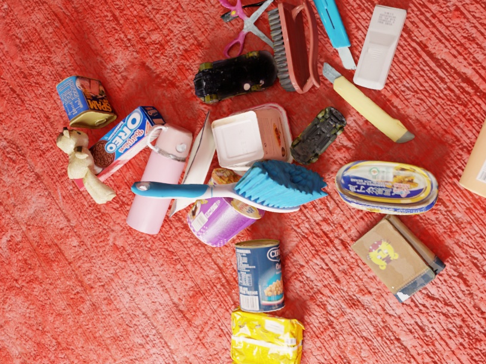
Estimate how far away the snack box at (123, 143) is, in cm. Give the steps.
Opposite edges: (97, 175), (163, 118)
Actual span across the view ≈ 16.6 cm
Span in pixels = √((163 − 97)² + (175 − 118)²) = 87 px
Focal length ≈ 550 px
Depth = focal length × actual span ÷ span in pixels = 550 × 16.6 ÷ 87 = 104.9 cm
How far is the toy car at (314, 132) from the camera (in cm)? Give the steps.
Opposite edges: (340, 112), (296, 161)
Actual span across the view ≈ 10.6 cm
Span in pixels = √((340 − 296)² + (161 − 112)²) = 66 px
Depth = focal length × actual span ÷ span in pixels = 550 × 10.6 ÷ 66 = 88.3 cm
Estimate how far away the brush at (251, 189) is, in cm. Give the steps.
Opposite edges: (138, 181), (310, 201)
Actual span across the view ≈ 26.0 cm
Span in pixels = √((310 − 138)² + (201 − 181)²) = 173 px
Depth = focal length × actual span ÷ span in pixels = 550 × 26.0 ÷ 173 = 82.7 cm
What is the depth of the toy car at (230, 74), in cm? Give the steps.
Opposite edges: (194, 86), (276, 67)
Actual span across the view ≈ 14.5 cm
Span in pixels = √((276 − 194)² + (86 − 67)²) = 84 px
Depth = focal length × actual span ÷ span in pixels = 550 × 14.5 ÷ 84 = 94.9 cm
